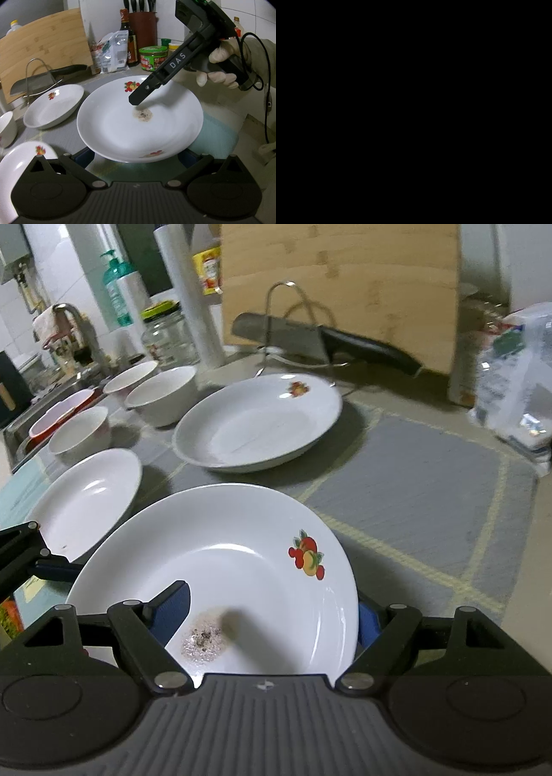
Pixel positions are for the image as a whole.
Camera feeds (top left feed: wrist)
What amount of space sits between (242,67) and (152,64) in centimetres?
30.8

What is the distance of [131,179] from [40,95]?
41.8cm

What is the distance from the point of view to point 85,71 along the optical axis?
19.14 inches

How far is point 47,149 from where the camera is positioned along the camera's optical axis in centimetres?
16.3

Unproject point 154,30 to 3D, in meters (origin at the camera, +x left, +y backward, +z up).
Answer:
(-0.078, -0.456, 0.360)

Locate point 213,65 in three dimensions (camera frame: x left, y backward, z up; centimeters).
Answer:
(-11.9, -16.2, 7.8)

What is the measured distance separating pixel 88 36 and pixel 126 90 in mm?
407

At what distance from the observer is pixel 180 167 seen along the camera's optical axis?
16.1cm

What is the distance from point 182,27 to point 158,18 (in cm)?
13.0

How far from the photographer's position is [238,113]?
0.231 meters

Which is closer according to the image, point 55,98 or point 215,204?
point 215,204

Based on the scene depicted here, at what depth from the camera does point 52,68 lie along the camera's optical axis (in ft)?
1.097

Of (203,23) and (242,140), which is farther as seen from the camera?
(242,140)

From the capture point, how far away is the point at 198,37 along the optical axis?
119mm

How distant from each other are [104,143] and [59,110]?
215 mm

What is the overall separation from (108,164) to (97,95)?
4.35 inches

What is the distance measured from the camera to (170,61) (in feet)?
0.419

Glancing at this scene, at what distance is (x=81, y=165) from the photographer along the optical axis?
0.102m

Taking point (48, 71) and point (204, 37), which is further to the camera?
point (48, 71)

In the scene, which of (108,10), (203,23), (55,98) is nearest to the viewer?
(203,23)

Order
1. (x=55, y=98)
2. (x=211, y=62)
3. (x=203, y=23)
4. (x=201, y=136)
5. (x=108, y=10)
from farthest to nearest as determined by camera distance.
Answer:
(x=108, y=10)
(x=55, y=98)
(x=201, y=136)
(x=211, y=62)
(x=203, y=23)

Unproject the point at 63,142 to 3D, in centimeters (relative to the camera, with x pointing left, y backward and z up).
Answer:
(13.7, -20.9, -5.1)

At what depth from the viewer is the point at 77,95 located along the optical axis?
1.012 ft
